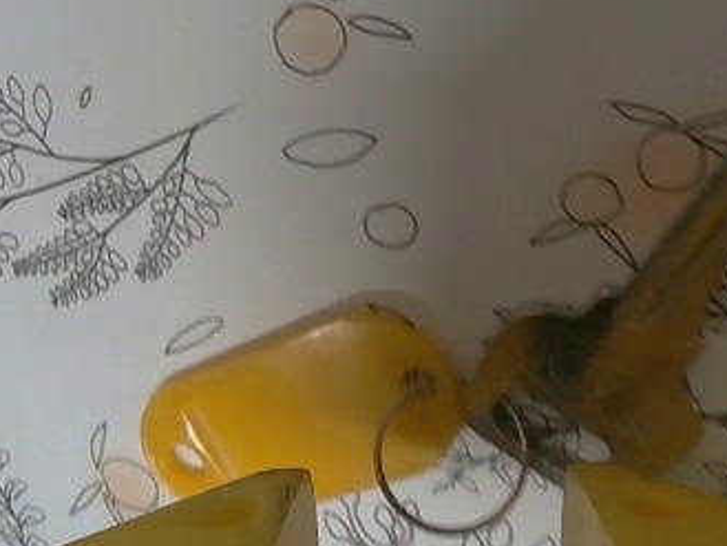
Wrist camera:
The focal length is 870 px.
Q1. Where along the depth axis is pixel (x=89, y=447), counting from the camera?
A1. Roughly 5.2 inches.

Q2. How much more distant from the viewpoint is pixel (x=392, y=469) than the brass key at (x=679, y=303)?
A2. Estimated 0.9 inches.

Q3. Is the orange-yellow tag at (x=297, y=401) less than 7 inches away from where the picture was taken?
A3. Yes.

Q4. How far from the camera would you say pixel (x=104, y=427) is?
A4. It's roughly 5.1 inches from the lens.

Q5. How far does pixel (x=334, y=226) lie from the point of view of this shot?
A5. The camera is 4.0 inches from pixel (x=334, y=226).

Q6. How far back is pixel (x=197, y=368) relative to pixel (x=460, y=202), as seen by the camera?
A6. Pixel (x=197, y=368) is 0.9 inches farther back.

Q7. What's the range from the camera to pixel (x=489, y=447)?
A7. Maybe 4.2 inches.

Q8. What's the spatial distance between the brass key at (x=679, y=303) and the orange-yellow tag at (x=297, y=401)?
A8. Looks like 1.9 inches.

